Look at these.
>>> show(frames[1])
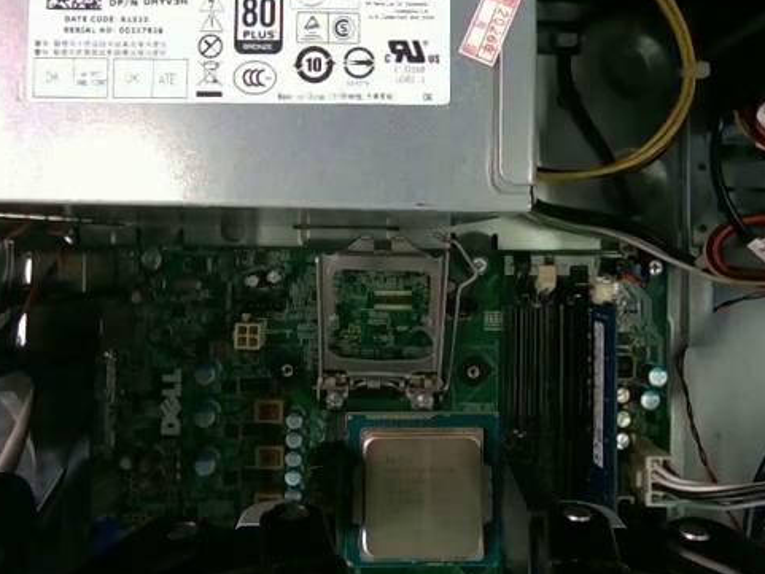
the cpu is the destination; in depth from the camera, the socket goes closer
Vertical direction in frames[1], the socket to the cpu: down.
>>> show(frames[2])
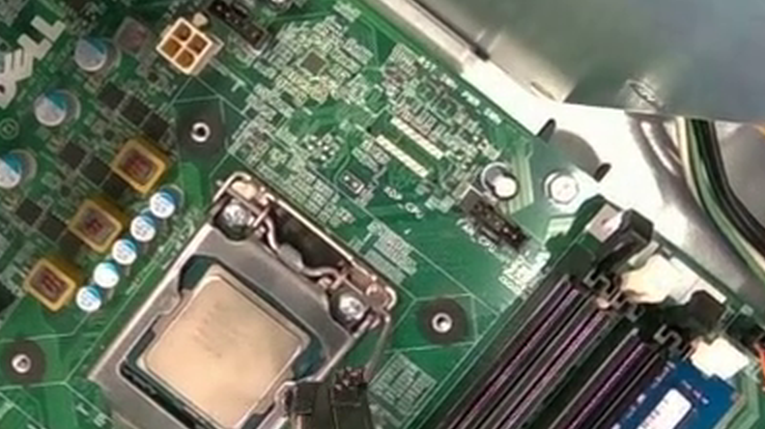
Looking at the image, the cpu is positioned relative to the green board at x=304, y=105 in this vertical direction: down.
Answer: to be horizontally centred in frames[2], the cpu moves right.
